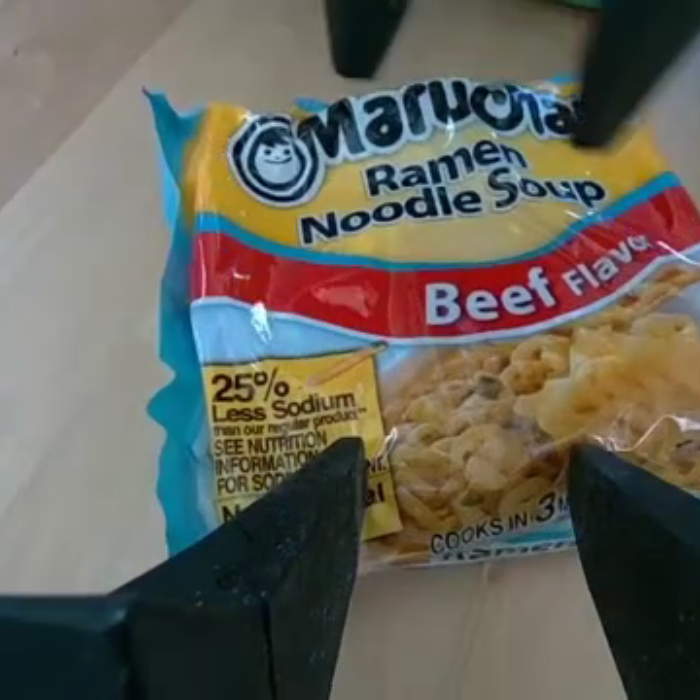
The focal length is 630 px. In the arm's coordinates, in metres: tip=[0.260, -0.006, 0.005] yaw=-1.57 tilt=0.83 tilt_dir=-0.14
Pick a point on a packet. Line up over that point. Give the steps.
Packet: at (452, 294)
Spot straight below the gripper: (462, 467)
Offset right in the picture ≈ -0.001 m
Offset up in the picture ≈ 0.033 m
Picture right, in the arm's axes = (cos(yaw), sin(yaw)) = (cos(-1.57), sin(-1.57)) = (0.001, -1.000)
Picture up, in the arm's axes = (-sin(yaw), cos(yaw)) = (1.000, 0.001)
Move = offset right × picture right + offset up × picture up = -0.001 × (0.001, -1.000) + 0.033 × (1.000, 0.001) = (0.033, 0.001) m
New position = tip + move = (0.260, -0.006) + (0.033, 0.001) = (0.293, -0.005) m
Length of the move = √(0.033² + 0.001²) = 0.033 m
Lined up already (within 0.02 m)? 0.033 ≥ 0.02, so no
